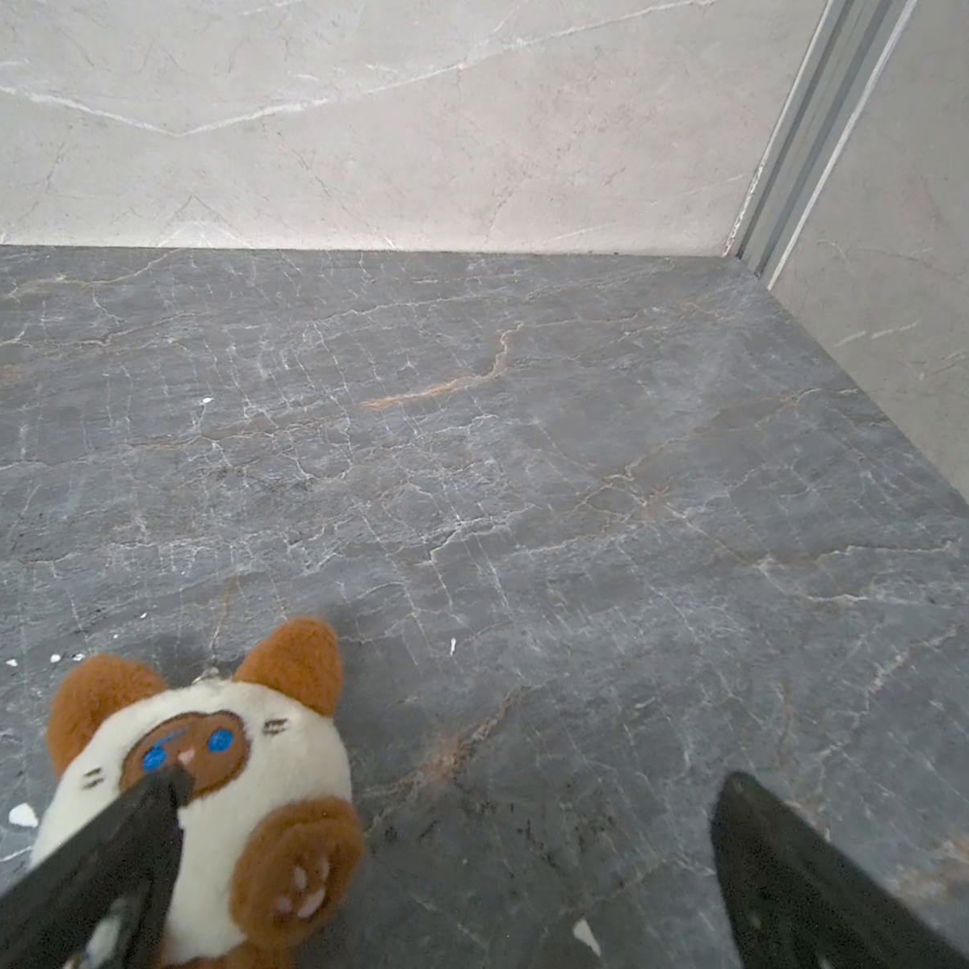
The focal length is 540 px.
**To get my fingers lined up with the plush toy, which way and how far do I move sideways? Report lengths in inches. Use signs: + is right.**
-1.8

**In the gripper's frame of reference, is the plush toy up or down from the jaws' axis, and how much? Report lengths in inches. Count down as positive.**
1.3

**Please estimate how far the plush toy lies ahead of the gripper tips along its pointing axis. Report lengths in inches.**
0.6

